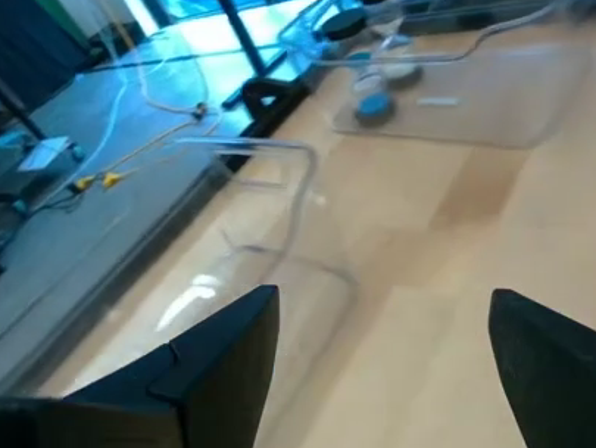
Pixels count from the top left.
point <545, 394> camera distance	0.08 metres
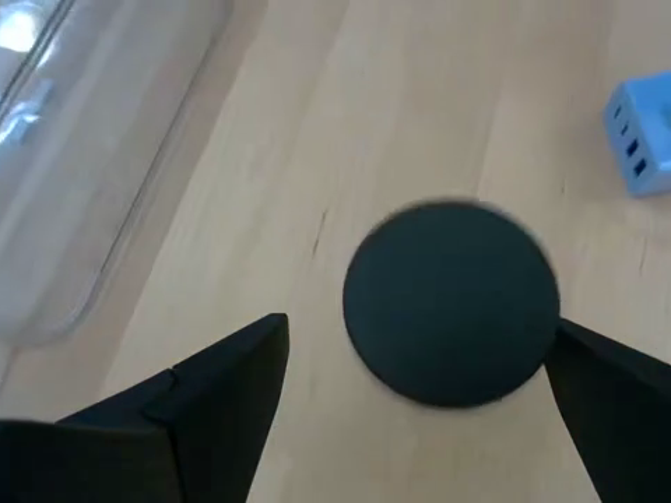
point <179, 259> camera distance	0.22 metres
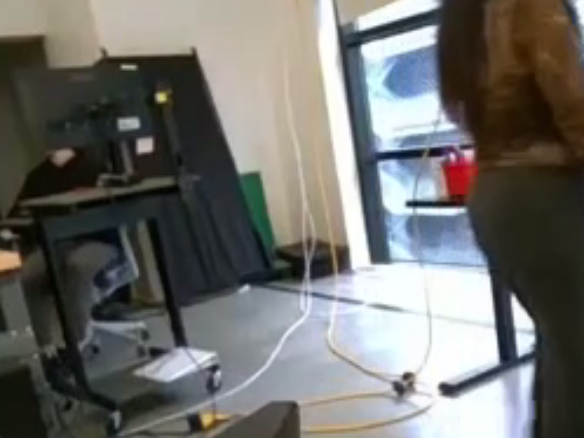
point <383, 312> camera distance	4.54 metres
